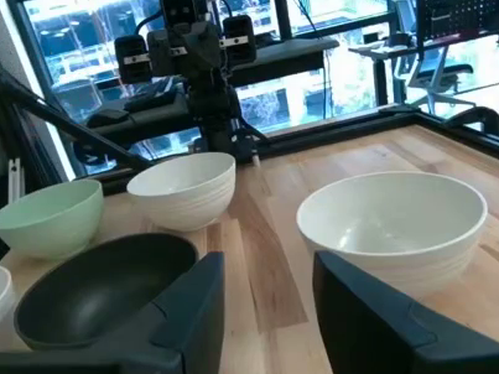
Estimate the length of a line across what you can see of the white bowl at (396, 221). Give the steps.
Actual span ≈ 14.5 cm
Opposite edges: (325, 186), (471, 255)
Span in the image = √((471 - 325)² + (255 - 186)²) = 161 px
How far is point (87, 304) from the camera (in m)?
0.374
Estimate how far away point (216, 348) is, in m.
0.088
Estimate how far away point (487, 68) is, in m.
3.424
